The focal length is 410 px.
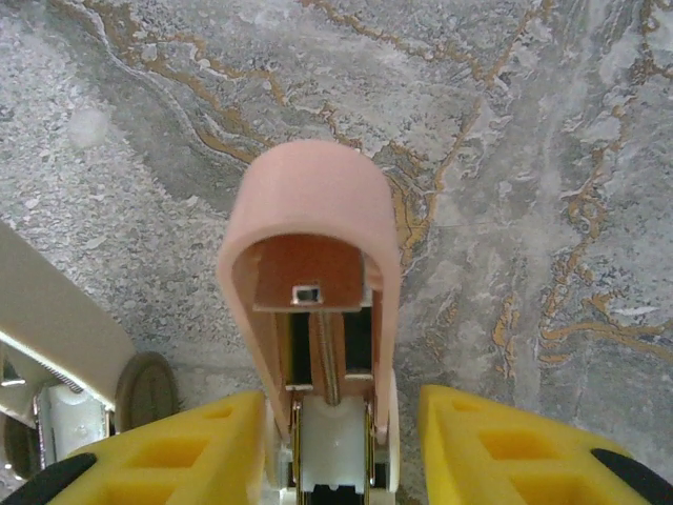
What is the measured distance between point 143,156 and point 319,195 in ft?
0.30

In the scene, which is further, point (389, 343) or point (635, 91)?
point (635, 91)

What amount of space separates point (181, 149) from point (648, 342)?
0.14m

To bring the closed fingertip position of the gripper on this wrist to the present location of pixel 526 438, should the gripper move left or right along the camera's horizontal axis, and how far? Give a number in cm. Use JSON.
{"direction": "right", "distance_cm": 3.2}

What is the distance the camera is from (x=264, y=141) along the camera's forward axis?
11.7 cm

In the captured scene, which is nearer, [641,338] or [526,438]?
[526,438]

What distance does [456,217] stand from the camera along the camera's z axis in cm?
11.2

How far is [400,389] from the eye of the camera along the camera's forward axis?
106mm

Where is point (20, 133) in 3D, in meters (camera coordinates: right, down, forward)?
(-0.094, -0.035, 0.120)

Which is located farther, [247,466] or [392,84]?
[392,84]

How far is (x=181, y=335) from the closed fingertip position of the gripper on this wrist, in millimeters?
48

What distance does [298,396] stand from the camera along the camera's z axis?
0.08 m

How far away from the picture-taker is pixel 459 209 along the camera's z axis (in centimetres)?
11.2

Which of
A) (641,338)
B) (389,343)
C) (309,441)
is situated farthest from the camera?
(641,338)

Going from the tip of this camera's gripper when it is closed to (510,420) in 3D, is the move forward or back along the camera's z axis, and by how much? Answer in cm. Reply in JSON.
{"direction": "back", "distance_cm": 2.0}

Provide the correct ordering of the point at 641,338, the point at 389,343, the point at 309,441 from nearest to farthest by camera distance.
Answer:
the point at 389,343
the point at 309,441
the point at 641,338

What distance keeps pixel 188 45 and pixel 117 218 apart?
5.5 cm

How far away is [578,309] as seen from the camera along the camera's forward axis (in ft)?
0.35

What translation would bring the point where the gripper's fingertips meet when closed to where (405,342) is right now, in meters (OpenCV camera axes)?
(0.017, -0.012, 0.014)

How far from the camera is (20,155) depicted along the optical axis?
0.12 m

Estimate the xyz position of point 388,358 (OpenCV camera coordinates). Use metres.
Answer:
(0.008, 0.017, 0.064)

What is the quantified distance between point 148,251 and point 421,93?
89 millimetres

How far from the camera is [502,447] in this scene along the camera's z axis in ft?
0.24

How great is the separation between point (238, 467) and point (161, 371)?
4.1 cm

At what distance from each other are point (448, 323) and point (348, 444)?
41 millimetres

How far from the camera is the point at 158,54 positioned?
122mm

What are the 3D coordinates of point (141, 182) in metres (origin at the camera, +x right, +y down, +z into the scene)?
(-0.056, -0.020, 0.117)
